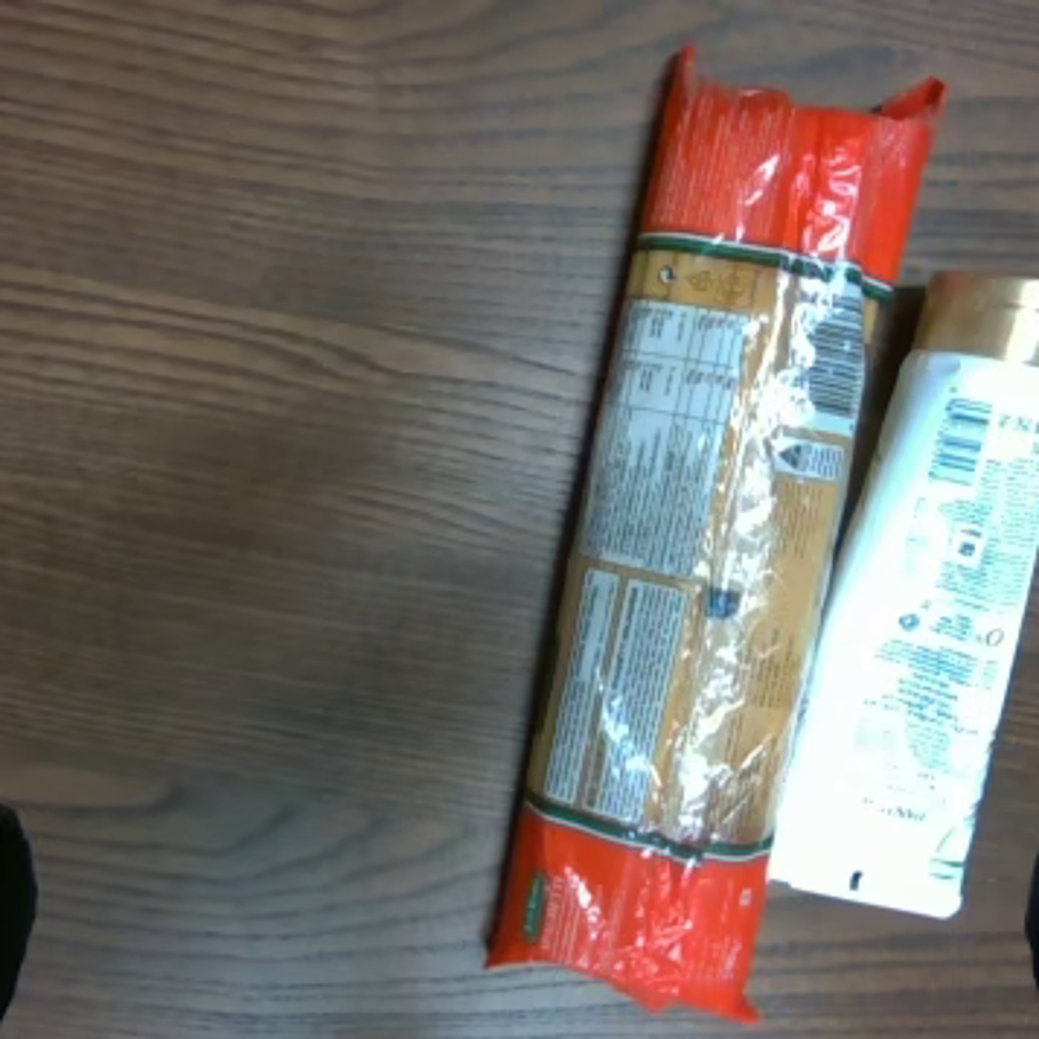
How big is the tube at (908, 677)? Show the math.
Real size: about 21.0 cm
Opposite edges: (860, 899), (997, 277)
Size in the image = sqrt((997 - 860)^2 + (899 - 277)^2) = 637 px
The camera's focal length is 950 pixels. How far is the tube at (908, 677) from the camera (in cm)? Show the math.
Depth = focal length * real size / size in the image = 950 * 21.0 / 637 = 31.3 cm
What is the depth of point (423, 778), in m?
0.33
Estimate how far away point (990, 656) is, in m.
0.30
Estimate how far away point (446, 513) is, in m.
0.32
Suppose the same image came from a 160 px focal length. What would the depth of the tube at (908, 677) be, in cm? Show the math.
Depth = focal length * real size / size in the image = 160 * 21.0 / 637 = 5.3 cm
